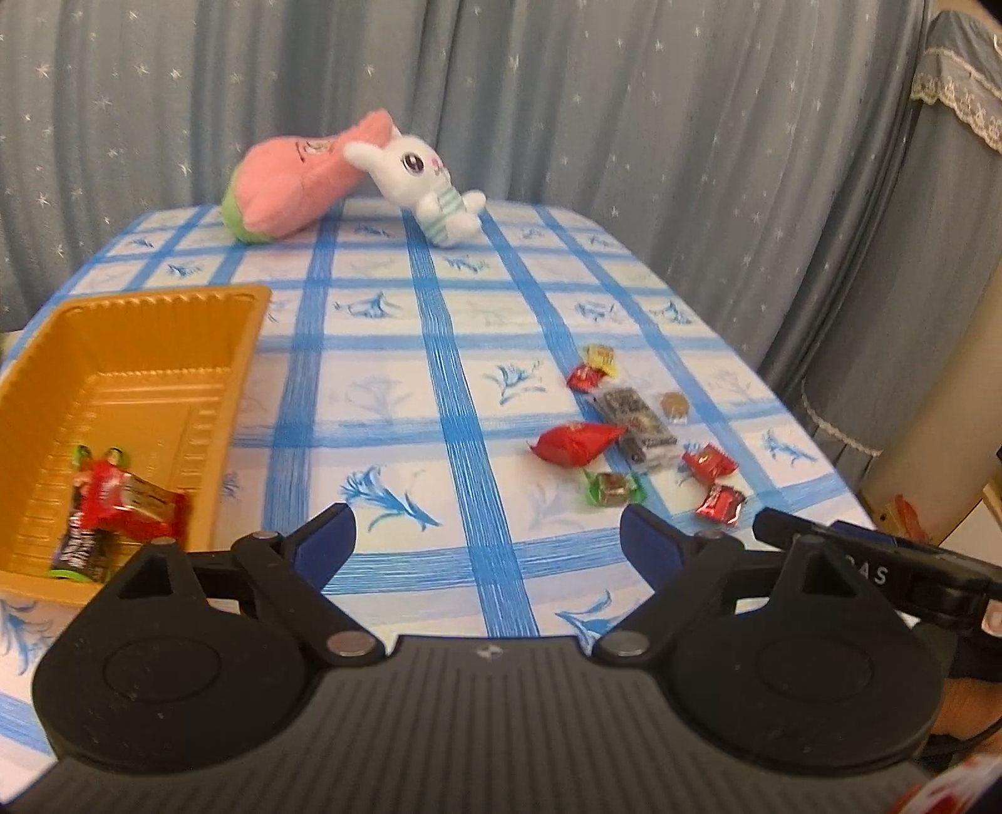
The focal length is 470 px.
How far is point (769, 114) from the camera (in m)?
0.805
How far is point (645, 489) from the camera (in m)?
0.319
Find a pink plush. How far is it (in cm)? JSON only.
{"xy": [287, 179], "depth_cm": 47.8}
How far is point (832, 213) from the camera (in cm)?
98.6
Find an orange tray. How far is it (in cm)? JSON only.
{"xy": [144, 374], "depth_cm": 32.3}
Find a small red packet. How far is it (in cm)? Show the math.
Location: (568, 444)
Opposite edges: (578, 422), (578, 466)
Span in the image = 466 - 422 = 44 px
True span ~ 3.1 cm
Distance from the camera = focal length * true span / span in the image = 470 * 3.1 / 44 = 33.1 cm
